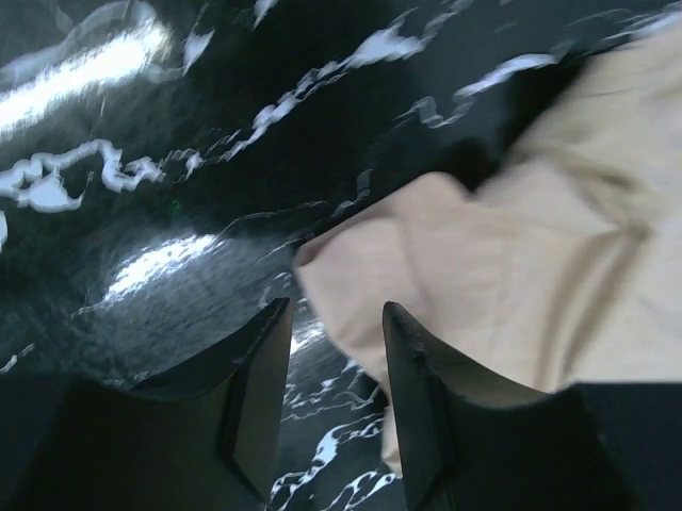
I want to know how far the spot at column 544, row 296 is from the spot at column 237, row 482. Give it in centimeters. 25.0 centimeters
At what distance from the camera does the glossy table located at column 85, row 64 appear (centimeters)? 15.9 centimeters
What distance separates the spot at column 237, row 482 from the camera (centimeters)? 7.9 centimeters
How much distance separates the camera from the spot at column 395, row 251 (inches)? 8.8 inches
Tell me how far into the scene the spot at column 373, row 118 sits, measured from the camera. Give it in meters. 0.198 meters
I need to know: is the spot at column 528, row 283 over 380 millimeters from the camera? No
